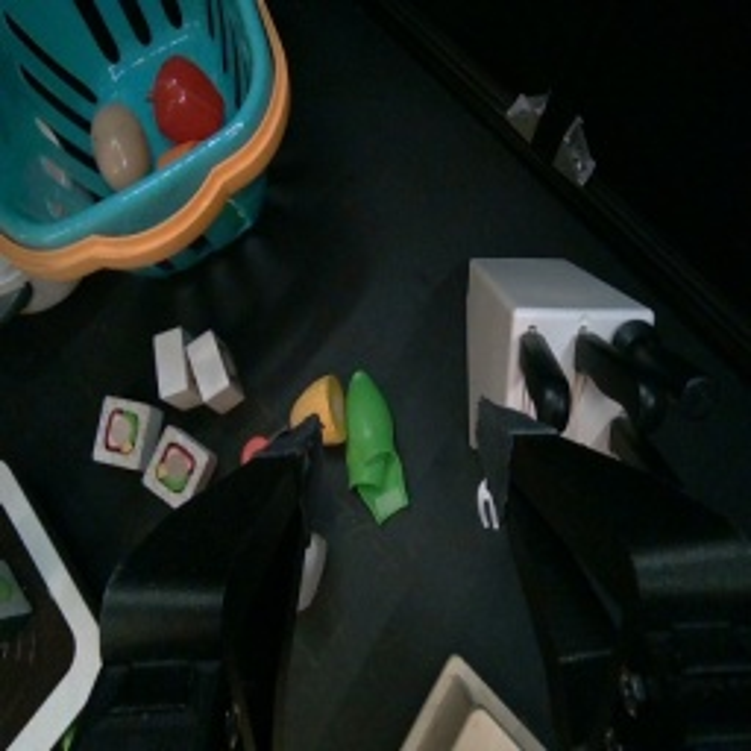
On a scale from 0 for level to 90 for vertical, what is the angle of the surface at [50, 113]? about 76 deg
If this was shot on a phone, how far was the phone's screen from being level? about 16 deg
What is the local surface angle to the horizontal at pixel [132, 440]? about 2 deg
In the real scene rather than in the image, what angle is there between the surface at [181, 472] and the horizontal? about 2 deg
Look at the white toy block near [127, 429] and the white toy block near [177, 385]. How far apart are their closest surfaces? about 1.2cm
